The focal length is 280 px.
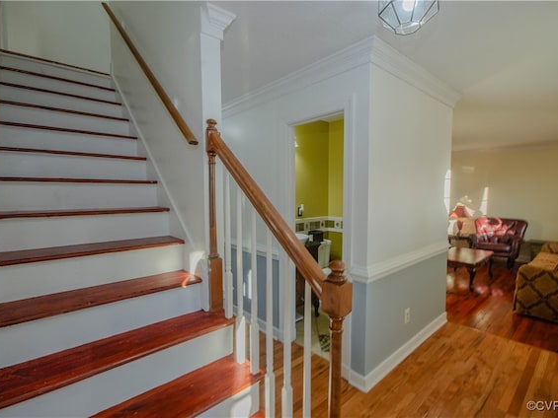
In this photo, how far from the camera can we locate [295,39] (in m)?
1.85

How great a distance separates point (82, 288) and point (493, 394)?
2.68 m

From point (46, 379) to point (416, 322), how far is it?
2.65 m

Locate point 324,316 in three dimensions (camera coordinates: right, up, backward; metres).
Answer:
(0.52, -1.25, -3.29)

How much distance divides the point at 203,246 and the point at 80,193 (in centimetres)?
84

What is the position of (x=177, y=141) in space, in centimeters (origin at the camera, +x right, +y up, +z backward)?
(-61, 41, -169)

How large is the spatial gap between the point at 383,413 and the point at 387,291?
797mm

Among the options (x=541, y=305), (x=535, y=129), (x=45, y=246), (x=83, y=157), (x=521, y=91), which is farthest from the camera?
(x=535, y=129)

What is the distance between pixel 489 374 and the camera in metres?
2.21

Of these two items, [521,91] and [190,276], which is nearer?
[190,276]

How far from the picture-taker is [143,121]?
2.09 meters

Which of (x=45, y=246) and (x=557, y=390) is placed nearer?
(x=45, y=246)

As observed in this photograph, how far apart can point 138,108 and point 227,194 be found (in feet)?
4.28

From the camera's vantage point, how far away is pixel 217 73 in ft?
4.89

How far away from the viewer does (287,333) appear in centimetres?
106

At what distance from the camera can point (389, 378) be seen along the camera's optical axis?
7.14 ft

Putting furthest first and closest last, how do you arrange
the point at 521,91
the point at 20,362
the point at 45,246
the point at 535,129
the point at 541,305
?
the point at 535,129, the point at 541,305, the point at 521,91, the point at 45,246, the point at 20,362

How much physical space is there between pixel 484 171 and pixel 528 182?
83 cm

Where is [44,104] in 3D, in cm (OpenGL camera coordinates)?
(-184, 82, -218)

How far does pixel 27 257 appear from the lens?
119cm

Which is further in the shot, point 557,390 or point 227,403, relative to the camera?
point 557,390

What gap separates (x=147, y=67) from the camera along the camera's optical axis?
6.35ft

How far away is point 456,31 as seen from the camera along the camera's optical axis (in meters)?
1.75
